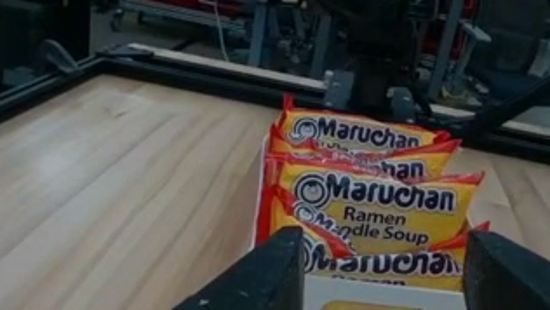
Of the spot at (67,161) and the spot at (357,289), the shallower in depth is the spot at (357,289).
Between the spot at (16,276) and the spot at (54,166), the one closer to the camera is the spot at (16,276).
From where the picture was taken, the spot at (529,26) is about 320.4 centimetres away.
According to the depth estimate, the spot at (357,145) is 37.3 centimetres from the camera.
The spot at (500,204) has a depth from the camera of 56.4 centimetres.
